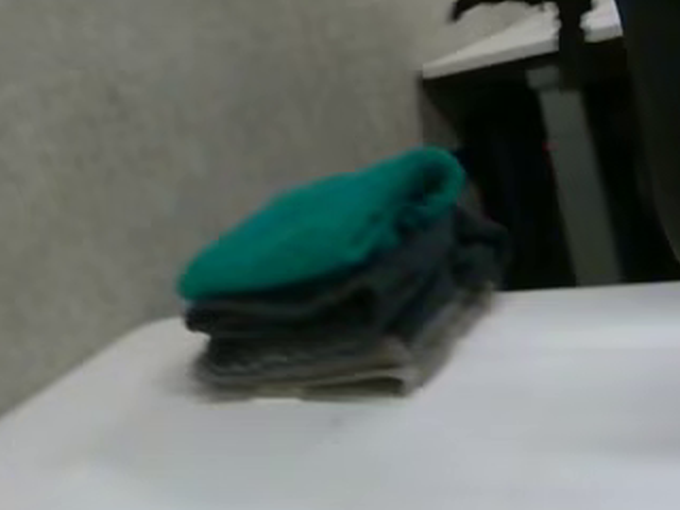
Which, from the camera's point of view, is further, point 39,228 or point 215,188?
point 215,188

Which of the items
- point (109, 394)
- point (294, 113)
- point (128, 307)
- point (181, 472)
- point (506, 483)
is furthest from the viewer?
point (294, 113)

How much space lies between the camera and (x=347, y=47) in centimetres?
151.8

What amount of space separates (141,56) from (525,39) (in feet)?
3.51

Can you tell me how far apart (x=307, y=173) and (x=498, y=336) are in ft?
2.36

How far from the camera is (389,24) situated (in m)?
1.69

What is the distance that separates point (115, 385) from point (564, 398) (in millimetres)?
443

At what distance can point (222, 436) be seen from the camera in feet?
2.15

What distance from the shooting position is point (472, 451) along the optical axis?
545 millimetres

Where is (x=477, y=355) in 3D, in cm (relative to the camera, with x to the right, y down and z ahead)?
(10.7, 7.8, 67.6)

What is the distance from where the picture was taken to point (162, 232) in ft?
3.46

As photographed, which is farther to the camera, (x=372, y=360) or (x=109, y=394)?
(x=109, y=394)

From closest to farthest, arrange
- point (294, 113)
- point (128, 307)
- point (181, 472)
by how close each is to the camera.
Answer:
point (181, 472)
point (128, 307)
point (294, 113)

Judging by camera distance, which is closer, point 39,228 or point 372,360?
point 372,360

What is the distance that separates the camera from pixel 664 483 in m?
0.47

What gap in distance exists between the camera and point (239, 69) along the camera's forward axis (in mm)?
1221

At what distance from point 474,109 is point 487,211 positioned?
24.6 cm

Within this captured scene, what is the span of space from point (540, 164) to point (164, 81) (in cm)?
109.1

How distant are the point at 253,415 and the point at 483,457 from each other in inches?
8.20

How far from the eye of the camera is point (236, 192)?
1195 millimetres

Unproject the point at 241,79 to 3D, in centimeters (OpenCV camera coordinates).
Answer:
(-14.8, -26.3, 122.5)

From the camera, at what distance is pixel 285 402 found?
2.227 ft

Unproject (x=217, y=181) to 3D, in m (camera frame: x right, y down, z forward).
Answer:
(-0.172, -0.104, 1.162)
